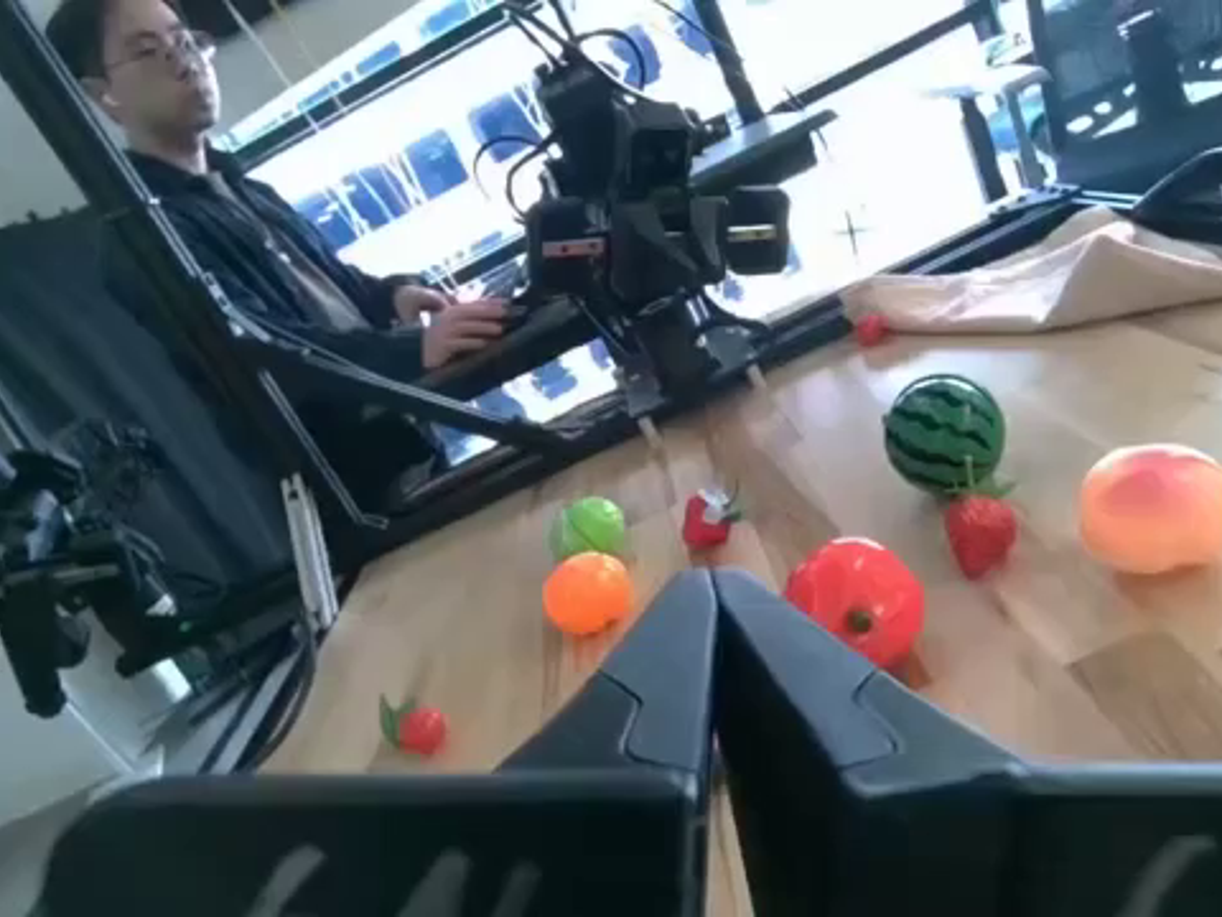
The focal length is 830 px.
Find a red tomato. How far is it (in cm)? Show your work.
Position in the image: (854, 584)
Edge pixels: (813, 555), (918, 636)
Span in pixels = √((918 − 813)² + (636 − 555)²) = 133 px
Actual span ≈ 5.5 cm
Depth = focal length × actual span / span in pixels = 830 × 5.5 / 133 = 34.3 cm
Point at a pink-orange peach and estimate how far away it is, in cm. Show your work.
Position in the image: (1159, 492)
Edge pixels: (1157, 447), (1157, 571)
Span in pixels = 571 − 447 = 124 px
Actual span ≈ 4.9 cm
Depth = focal length × actual span / span in pixels = 830 × 4.9 / 124 = 32.8 cm
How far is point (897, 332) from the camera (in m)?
0.69
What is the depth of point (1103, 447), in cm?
42.4
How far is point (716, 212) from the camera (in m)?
0.57
